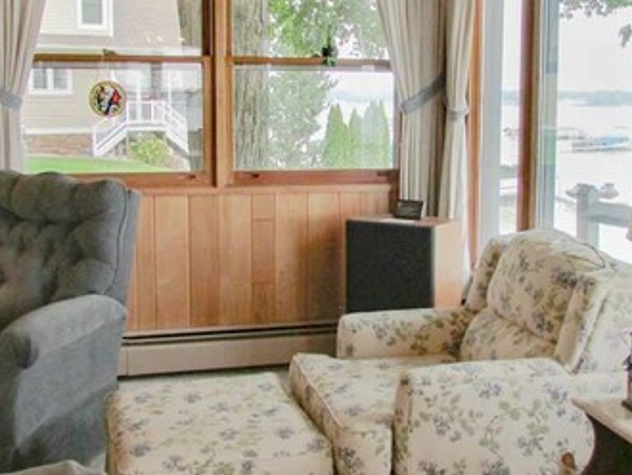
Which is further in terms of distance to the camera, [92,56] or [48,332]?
[92,56]

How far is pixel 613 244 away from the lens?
3119 millimetres

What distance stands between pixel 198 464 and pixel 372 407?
53cm

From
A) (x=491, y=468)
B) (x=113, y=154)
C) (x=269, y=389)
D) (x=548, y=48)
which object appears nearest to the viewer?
(x=491, y=468)

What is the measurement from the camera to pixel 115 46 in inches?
157

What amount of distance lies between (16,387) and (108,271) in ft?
2.18

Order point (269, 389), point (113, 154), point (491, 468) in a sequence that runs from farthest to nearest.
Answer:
point (113, 154), point (269, 389), point (491, 468)

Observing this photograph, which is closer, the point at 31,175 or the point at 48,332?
the point at 48,332

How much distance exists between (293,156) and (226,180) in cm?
37

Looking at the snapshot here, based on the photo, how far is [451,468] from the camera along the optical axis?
7.42ft

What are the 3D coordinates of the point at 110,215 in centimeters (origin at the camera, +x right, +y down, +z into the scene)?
(-79, -9, 325)

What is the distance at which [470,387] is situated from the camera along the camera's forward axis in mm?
2238

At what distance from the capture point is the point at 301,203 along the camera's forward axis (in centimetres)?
421

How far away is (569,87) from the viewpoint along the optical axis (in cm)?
332

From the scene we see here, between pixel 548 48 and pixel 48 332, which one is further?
pixel 548 48

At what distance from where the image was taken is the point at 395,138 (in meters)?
4.32

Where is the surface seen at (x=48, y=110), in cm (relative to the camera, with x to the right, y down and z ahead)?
(-127, -61, 399)

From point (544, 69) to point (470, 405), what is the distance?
180 centimetres

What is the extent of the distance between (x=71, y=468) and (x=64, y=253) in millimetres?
2414

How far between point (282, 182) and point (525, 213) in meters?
1.26

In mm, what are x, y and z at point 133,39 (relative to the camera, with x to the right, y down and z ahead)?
(-879, -956, 4007)

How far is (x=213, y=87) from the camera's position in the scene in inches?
161

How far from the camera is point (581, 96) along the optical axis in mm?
3247
